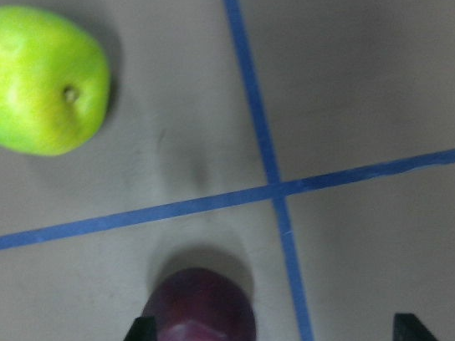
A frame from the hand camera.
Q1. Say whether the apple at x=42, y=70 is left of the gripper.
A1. Yep

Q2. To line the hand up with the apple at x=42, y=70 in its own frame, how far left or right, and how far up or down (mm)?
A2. left: 110, up: 109

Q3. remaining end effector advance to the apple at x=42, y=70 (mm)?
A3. 39

